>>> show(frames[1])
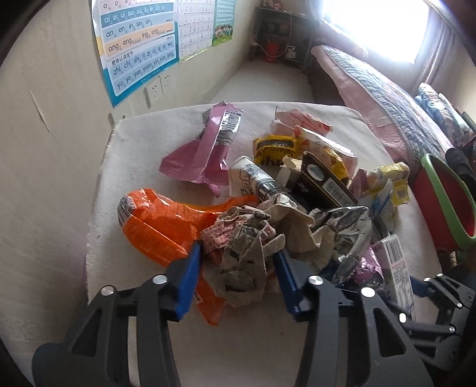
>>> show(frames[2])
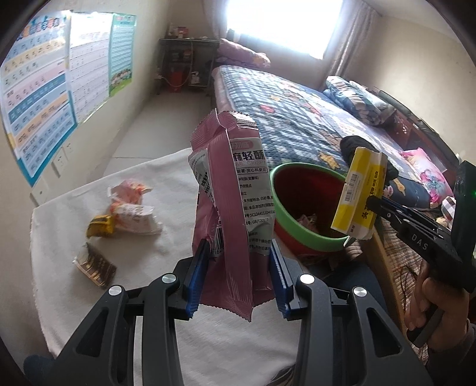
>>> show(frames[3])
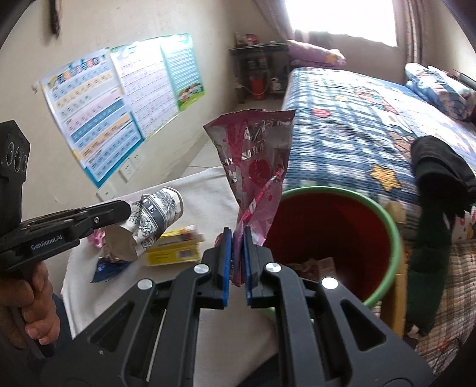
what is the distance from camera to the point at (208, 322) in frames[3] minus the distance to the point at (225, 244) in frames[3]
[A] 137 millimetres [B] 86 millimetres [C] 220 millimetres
[A] 137 millimetres
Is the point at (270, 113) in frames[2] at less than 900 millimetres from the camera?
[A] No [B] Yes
[B] Yes
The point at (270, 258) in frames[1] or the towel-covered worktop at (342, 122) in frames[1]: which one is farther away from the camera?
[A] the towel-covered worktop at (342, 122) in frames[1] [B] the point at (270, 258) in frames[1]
[A] the towel-covered worktop at (342, 122) in frames[1]
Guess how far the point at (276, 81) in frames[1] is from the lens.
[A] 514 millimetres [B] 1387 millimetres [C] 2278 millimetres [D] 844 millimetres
[B] 1387 millimetres
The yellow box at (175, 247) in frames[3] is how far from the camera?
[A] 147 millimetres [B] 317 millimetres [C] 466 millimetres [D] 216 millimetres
[B] 317 millimetres
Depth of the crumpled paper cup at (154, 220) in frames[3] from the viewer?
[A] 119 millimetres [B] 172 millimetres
[B] 172 millimetres
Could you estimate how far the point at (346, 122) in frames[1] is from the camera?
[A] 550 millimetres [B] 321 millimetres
[B] 321 millimetres
